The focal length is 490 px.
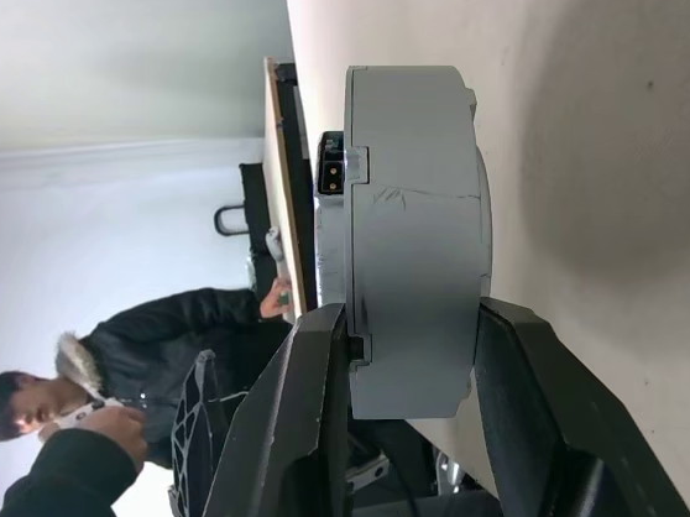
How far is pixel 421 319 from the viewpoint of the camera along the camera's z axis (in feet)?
0.304

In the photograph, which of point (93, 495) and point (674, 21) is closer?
point (674, 21)

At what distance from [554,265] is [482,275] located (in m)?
0.071

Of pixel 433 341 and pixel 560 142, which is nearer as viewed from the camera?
pixel 433 341

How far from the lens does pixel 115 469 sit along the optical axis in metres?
0.462

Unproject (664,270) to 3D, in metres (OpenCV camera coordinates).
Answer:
(0.074, 0.003, 0.112)

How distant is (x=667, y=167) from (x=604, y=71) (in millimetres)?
31

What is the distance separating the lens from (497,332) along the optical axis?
3.25 inches

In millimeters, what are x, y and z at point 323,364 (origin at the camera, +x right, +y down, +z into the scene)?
(-3, 16, 73)

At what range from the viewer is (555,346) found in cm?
7.4

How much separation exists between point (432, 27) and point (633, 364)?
0.160 metres

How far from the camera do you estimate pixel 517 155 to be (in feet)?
0.533

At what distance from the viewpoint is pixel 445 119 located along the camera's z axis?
10.0 centimetres

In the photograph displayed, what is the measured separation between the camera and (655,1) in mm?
102

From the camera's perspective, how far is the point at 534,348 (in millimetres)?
74

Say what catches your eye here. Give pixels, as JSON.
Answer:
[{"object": "dark jacket", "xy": [147, 351]}]

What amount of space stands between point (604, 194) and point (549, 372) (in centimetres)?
7.6

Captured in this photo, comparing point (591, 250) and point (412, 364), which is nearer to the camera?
point (412, 364)
